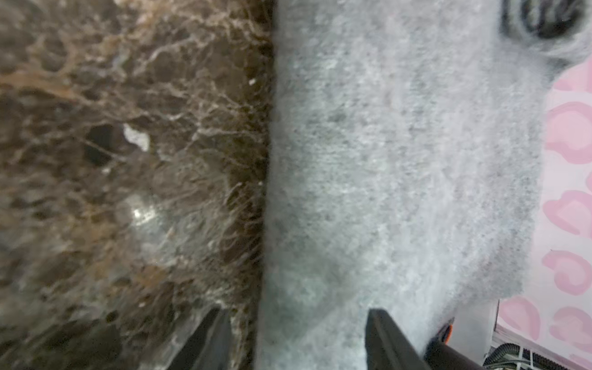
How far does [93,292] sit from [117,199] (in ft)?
0.076

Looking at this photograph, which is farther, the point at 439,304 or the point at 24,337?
the point at 439,304

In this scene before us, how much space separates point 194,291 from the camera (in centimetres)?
10.4

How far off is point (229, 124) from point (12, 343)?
7.2 centimetres

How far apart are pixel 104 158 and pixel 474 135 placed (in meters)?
0.150

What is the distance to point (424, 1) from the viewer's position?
92 mm

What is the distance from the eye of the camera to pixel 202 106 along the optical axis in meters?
0.090

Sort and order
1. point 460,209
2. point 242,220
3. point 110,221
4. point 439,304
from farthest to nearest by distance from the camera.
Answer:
point 439,304 > point 460,209 > point 242,220 > point 110,221

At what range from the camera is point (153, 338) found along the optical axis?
9.8cm

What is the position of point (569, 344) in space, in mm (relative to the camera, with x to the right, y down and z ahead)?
(411, 222, 476)

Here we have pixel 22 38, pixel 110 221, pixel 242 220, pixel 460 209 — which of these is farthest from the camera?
pixel 460 209

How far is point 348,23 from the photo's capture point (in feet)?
0.267

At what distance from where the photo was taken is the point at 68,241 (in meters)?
0.076

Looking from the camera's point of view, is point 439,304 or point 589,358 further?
point 589,358

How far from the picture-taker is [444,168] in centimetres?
13.0

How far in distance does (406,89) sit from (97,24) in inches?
3.52

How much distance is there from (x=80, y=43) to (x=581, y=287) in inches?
23.95

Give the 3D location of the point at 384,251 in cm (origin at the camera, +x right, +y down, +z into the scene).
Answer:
(3.3, 2.3, 11.7)

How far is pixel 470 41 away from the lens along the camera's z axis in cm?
11.7

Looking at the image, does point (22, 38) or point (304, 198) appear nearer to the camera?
point (22, 38)

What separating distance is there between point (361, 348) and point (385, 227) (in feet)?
0.144

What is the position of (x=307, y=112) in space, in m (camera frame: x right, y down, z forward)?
(0.003, -0.020, 0.087)

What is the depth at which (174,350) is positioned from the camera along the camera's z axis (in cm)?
10.5
